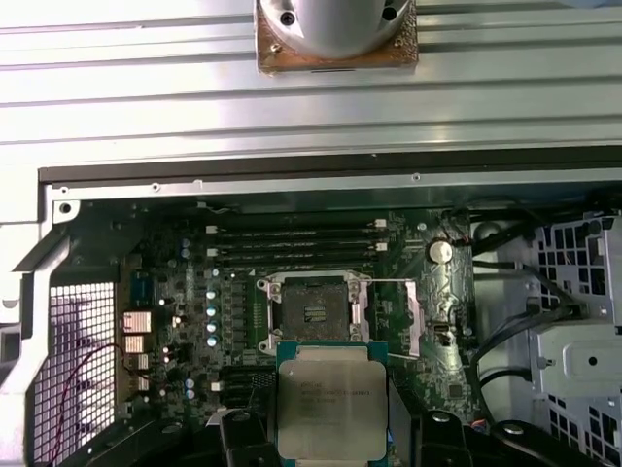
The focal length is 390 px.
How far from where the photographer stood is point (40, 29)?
0.387m

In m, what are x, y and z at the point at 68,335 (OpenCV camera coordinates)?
(-0.160, 0.065, 0.255)

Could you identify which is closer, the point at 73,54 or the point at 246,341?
the point at 246,341

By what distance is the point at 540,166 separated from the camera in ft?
0.651

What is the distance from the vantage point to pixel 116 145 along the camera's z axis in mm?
380

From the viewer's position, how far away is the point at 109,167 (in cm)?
20.4

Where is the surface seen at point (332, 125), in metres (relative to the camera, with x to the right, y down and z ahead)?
(0.023, -0.110, 0.377)

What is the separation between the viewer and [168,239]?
0.351 metres

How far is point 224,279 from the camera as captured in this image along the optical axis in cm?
34.7

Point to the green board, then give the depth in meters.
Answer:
(195, 291), 0.348 meters

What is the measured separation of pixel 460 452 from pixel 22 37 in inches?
19.98

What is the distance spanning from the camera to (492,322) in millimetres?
355

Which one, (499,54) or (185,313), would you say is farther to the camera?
(499,54)

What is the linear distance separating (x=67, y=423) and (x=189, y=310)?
0.123 m

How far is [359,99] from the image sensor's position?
1.243 ft

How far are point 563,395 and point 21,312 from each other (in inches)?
13.48

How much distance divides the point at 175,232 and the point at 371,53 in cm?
25.2

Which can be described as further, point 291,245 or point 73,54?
point 73,54
